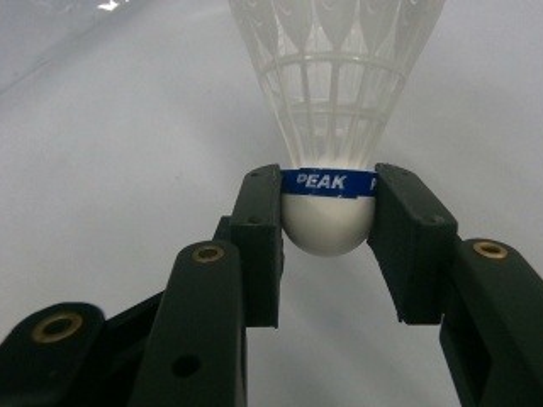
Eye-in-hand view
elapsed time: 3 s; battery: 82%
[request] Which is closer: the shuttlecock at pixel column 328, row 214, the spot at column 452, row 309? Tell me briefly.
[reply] It looks like the spot at column 452, row 309 is nearer.
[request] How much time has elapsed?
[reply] 3 seconds
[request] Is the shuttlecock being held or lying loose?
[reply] It is held between the two gripper jaws.
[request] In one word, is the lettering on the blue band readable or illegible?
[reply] Readable
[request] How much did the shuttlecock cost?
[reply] The photo doesn't show its price, so I can't tell.
